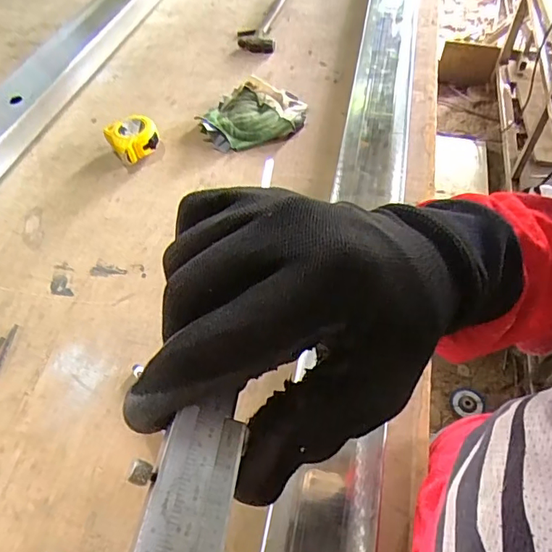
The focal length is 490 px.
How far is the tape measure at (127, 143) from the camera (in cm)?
83.3
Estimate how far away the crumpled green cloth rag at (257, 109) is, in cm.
87.7
